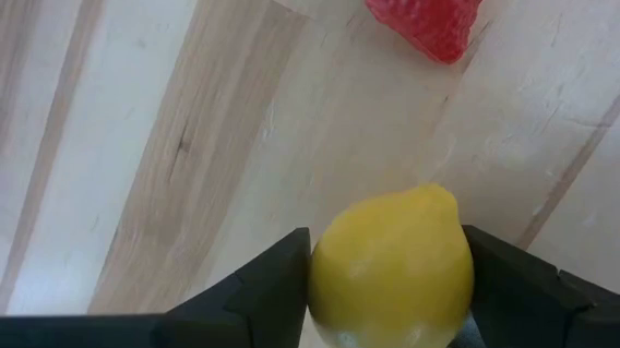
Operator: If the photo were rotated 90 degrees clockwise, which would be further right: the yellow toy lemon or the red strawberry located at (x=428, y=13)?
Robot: The red strawberry
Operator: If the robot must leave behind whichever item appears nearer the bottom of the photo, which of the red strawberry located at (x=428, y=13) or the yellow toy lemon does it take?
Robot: The red strawberry
